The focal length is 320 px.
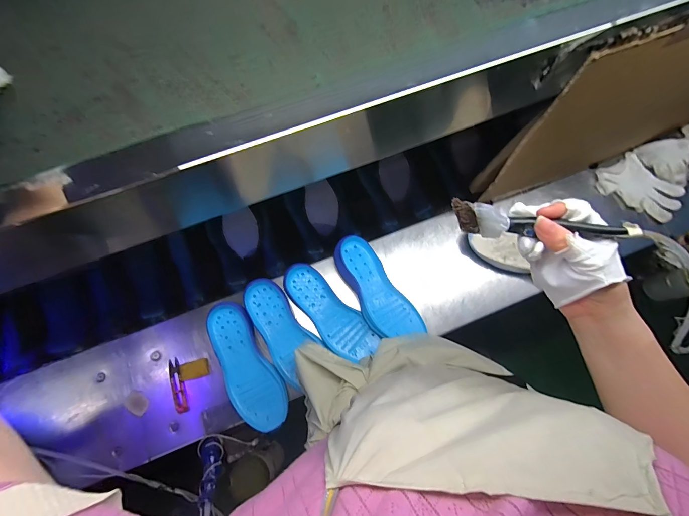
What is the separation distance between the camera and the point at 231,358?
0.61 meters

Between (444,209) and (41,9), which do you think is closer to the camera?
(41,9)

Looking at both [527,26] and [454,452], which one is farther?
[527,26]

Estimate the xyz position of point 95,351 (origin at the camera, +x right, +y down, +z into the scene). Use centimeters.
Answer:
(-48.9, 18.4, 62.7)

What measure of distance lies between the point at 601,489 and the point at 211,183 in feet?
2.42

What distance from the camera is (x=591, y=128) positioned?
0.73 metres

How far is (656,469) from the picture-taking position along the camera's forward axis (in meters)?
0.21

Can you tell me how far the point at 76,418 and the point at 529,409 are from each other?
743mm

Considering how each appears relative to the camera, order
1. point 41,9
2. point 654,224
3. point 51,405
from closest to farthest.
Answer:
point 41,9, point 51,405, point 654,224

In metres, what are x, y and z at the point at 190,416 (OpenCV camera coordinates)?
(-0.291, 0.298, 0.602)

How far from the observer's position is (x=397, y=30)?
12.98 inches

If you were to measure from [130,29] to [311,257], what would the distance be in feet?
1.62

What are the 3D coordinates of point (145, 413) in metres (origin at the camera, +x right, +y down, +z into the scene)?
(-0.375, 0.295, 0.604)

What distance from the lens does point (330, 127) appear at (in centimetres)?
64.9

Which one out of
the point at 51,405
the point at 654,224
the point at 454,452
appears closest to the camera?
the point at 454,452

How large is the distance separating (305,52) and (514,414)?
38.8 cm

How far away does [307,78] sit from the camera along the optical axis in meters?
0.31

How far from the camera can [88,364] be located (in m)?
0.62

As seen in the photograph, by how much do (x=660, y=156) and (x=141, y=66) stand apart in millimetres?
1025

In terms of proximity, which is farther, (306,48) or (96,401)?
(96,401)

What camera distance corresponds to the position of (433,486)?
0.669 feet

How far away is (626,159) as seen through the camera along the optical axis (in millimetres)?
766

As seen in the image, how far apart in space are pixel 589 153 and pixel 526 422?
80.0 cm
